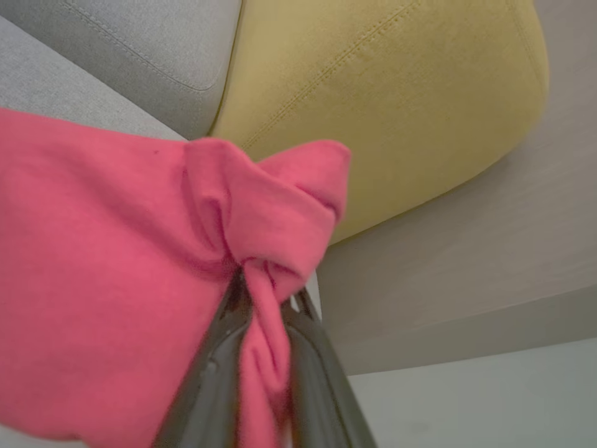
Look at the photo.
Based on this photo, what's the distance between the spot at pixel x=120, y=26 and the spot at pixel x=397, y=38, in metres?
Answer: 0.319
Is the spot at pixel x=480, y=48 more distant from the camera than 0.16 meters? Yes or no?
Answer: yes
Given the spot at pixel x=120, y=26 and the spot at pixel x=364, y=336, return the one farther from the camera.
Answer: spot at pixel x=364, y=336
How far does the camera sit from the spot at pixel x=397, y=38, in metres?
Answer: 0.334
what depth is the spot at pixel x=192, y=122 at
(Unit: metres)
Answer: 0.451
